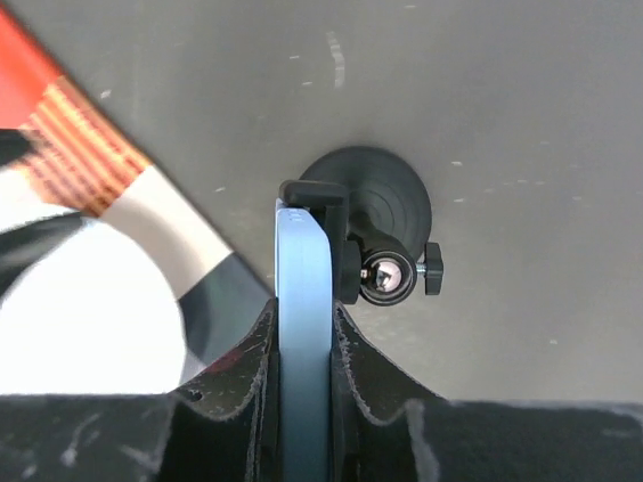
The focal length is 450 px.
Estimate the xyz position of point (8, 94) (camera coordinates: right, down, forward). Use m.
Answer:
(-0.241, -0.113, 0.342)

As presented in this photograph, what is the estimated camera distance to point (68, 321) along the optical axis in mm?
363

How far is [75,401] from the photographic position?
0.111 feet

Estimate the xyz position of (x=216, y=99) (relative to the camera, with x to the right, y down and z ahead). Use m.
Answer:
(-0.081, -0.108, 0.343)

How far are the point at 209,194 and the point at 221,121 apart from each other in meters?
0.058

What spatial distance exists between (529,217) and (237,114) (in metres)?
0.244

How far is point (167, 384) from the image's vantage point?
0.345 m

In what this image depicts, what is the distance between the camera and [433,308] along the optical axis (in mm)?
371

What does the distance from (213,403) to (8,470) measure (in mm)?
40

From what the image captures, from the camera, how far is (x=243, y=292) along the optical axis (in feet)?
1.208

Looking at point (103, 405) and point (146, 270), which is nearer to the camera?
point (103, 405)

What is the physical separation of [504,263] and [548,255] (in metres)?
0.036

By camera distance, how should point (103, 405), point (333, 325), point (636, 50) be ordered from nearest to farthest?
point (103, 405) → point (333, 325) → point (636, 50)

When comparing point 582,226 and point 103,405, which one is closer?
point 103,405

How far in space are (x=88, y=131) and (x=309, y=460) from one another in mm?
328

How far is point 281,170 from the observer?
1.156 feet

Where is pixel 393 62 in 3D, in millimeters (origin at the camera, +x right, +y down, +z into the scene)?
(54, -134, 336)

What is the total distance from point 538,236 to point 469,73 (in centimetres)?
14.0

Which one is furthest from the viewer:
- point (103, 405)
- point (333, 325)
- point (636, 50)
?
point (636, 50)

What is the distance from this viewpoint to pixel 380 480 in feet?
0.173

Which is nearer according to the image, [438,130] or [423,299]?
[438,130]

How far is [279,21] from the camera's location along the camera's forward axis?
0.332m

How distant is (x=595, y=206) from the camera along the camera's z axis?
0.353 m
